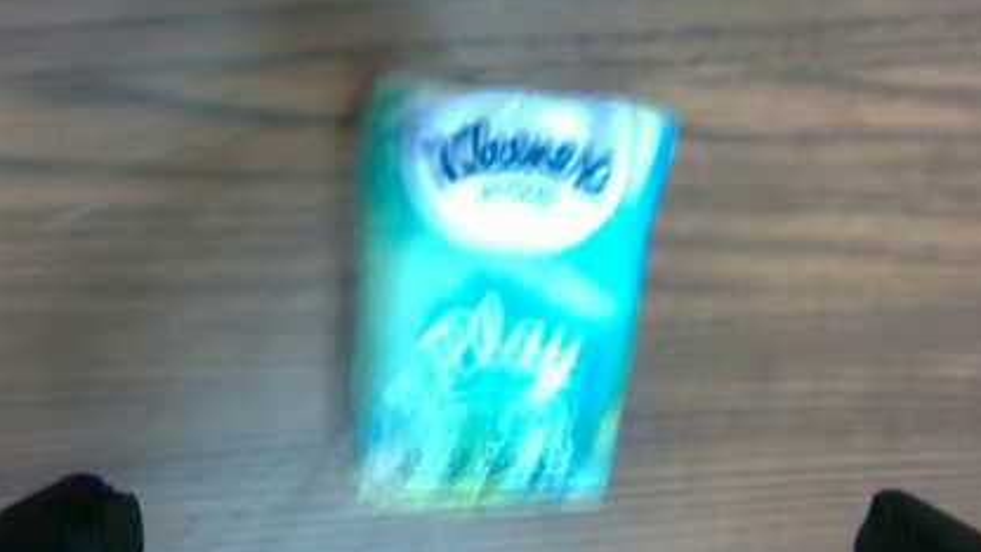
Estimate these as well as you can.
[request] Teleop here, how wide is the small teal foil-wrapped packet so I can set the jaws in millimeters? Number only.
[reply] 48
[request] Give me the longest visible dimension of the small teal foil-wrapped packet. Answer in millimeters. Number only.
[reply] 71
[request] Let me know the depth of the small teal foil-wrapped packet. Answer in millimeters. Number only.
[reply] 123
